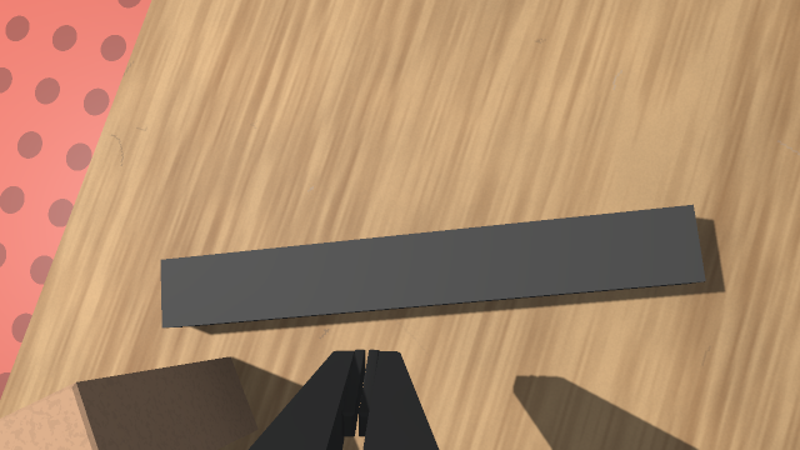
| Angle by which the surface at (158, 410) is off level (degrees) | 90 |
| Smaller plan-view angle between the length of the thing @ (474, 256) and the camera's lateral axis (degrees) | 5 |
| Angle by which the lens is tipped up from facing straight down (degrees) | 12 |
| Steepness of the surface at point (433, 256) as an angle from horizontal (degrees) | 0 |
